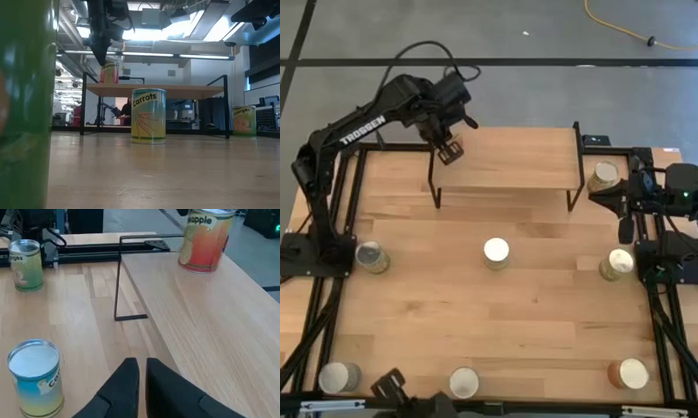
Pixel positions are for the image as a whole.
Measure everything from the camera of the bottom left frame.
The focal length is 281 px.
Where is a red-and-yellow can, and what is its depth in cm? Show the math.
Pixel: (206, 235)
Edge pixels: (185, 229), (227, 239)
Apparent span = √((227 − 185)² + (239 − 229)²) = 43 px
True span ≈ 6.9 cm
Depth = focal length × true span / apparent span = 281 × 6.9 / 43 = 45.1 cm
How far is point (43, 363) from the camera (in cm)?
36.5
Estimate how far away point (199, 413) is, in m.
0.064
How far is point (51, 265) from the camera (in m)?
0.744
